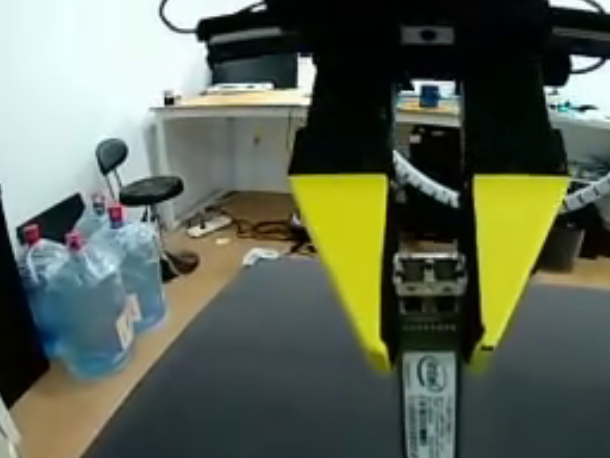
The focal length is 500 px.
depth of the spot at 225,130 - 3368 millimetres
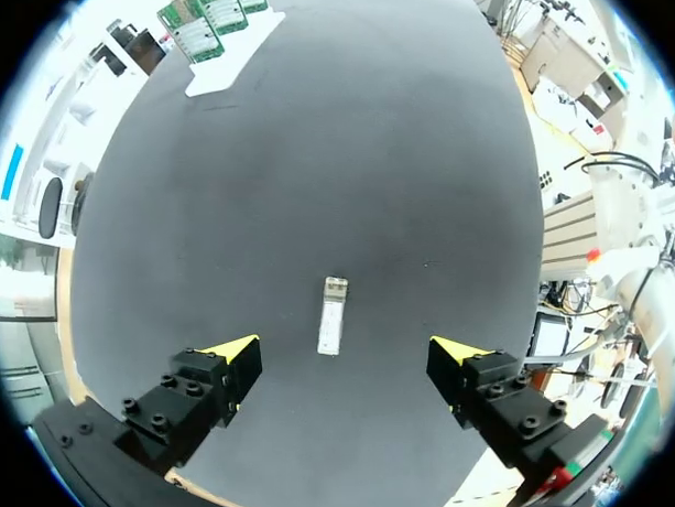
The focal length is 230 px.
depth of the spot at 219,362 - 69 millimetres
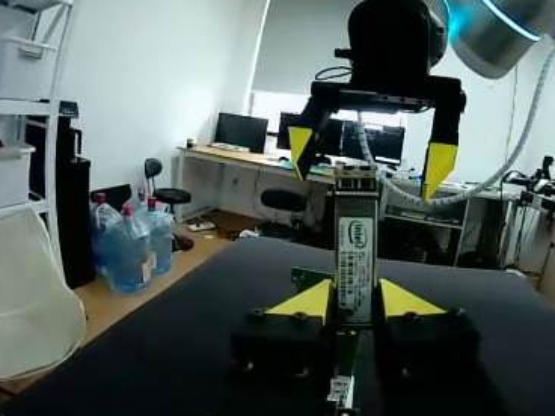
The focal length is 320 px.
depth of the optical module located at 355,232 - 106 millimetres
